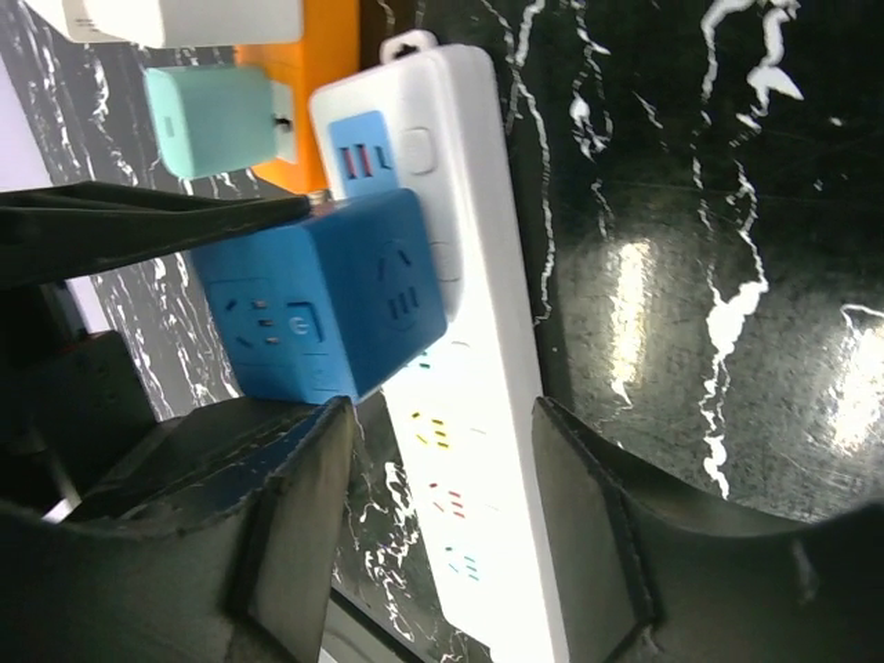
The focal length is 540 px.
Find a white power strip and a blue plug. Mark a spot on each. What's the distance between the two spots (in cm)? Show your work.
White power strip: pixel (416, 125), depth ≈ 18.9 cm
Blue plug: pixel (326, 300), depth ≈ 15.8 cm
Difference in the image plane ≈ 6.8 cm
Depth difference = 18.9 - 15.8 = 3.1 cm
Total distance = √(difference in the image plane² + depth difference²) = √(6.8² + 3.1²) = 7.5 cm
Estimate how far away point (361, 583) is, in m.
0.48
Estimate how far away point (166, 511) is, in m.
0.07
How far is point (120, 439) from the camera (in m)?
0.18
